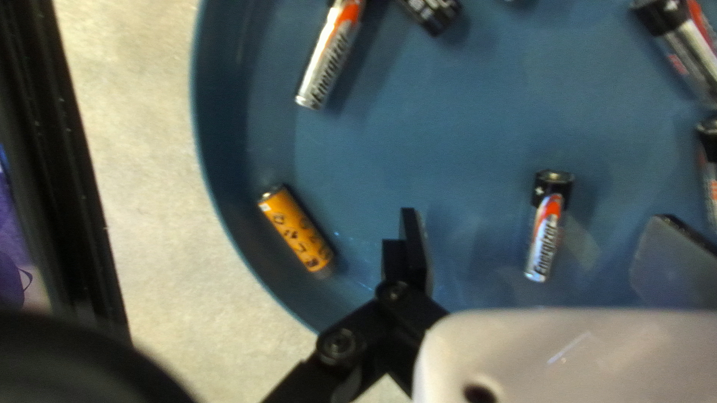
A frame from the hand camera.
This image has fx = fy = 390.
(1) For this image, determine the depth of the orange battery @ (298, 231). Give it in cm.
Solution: That's 17.5 cm.
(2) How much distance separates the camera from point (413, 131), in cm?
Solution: Somewhere near 16.4 cm.
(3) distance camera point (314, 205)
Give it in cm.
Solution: 18.3 cm from the camera.
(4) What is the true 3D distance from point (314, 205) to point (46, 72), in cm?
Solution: Somewhere around 12.8 cm.
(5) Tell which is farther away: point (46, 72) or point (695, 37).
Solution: point (46, 72)
